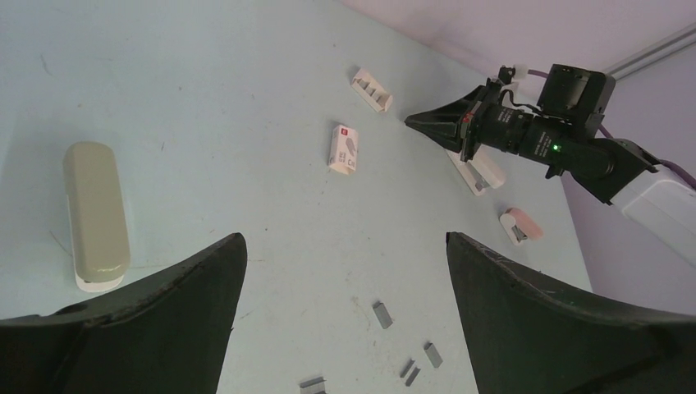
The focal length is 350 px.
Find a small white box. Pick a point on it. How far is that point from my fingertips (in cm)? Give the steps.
Where the fingertips would meet: pixel (346, 240), depth: about 14.9 cm
Small white box: pixel (344, 139), depth: about 42.9 cm
Forward = object depth - fingertip depth = 42.9 - 14.9 = 28.0 cm
Right of the fingertips: about -0.5 cm
Down from the fingertips: about -8.9 cm
Total distance = sqrt(forward^2 + right^2 + down^2) = sqrt(28.0^2 + (-0.5)^2 + (-8.9)^2) = 29.4 cm
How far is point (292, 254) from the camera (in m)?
0.365
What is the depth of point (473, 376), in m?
0.457
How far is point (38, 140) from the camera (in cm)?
27.2
